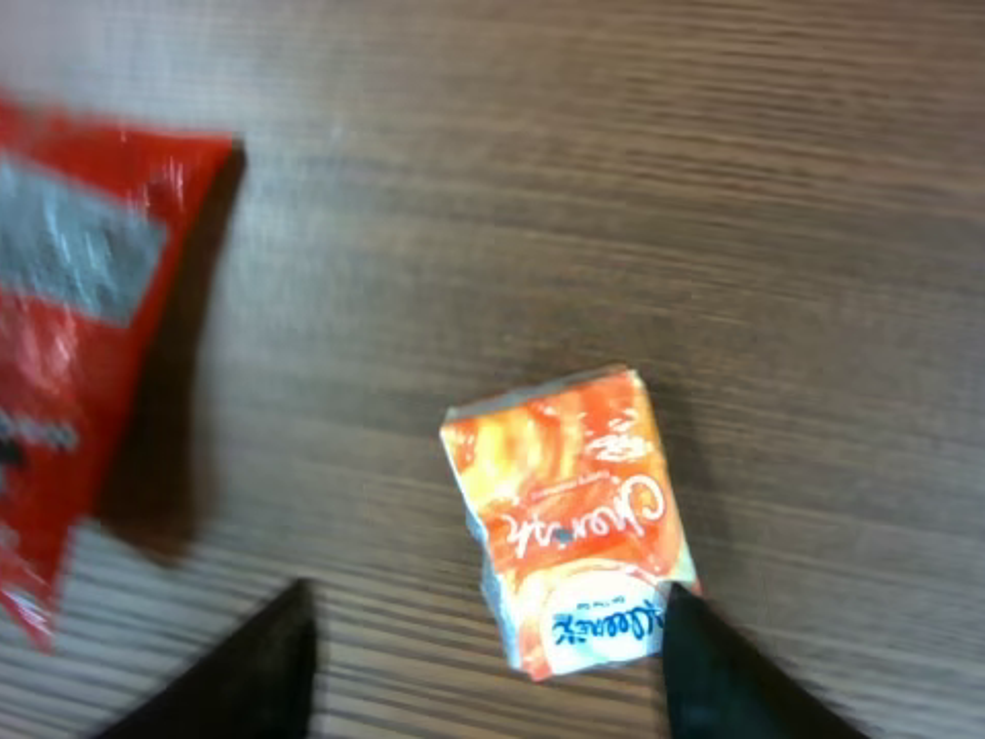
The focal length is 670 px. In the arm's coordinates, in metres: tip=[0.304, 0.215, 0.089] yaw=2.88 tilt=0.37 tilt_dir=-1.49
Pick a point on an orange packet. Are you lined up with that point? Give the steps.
Orange packet: pixel (550, 444)
Spot straight below the gripper: (522, 496)
Gap right in the picture ≈ 0.006 m
Gap up in the picture ≈ 0.012 m
Picture right, in the arm's axes = (cos(yaw), sin(yaw)) = (cos(2.88), sin(2.88)) = (-0.966, 0.259)
Picture up, in the arm's axes = (-sin(yaw), cos(yaw)) = (-0.259, -0.966)
Move = gap right · picture right + gap up · picture up = 0.006 · (-0.966, 0.259) + 0.012 · (-0.259, -0.966) = (-0.009, -0.010) m
Goal = tip + move = (0.304, 0.215) + (-0.009, -0.010) = (0.295, 0.205) m
Length of the move = √((-0.009)² + (-0.010)²) = 0.013 m
Lined up (within 0.02 m)? 0.013 < 0.02, so yes
